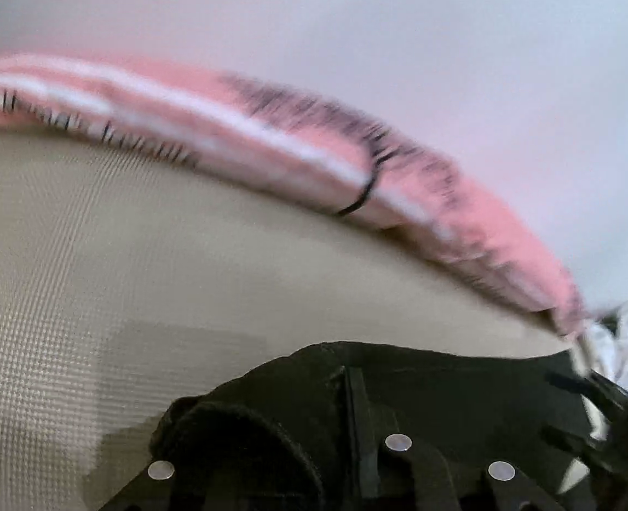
Determine whether the spot at 188,490 is located at a distance greater than 0.14 m from the camera. Reply YES or NO.
NO
Determine whether the pink pillow at 273,136 is located at a distance greater than 0.27 m from the camera. Reply YES or NO.
NO
Determine whether the spot at 221,32 is located at a distance greater than 0.5 m from the camera. Reply YES or NO.
NO
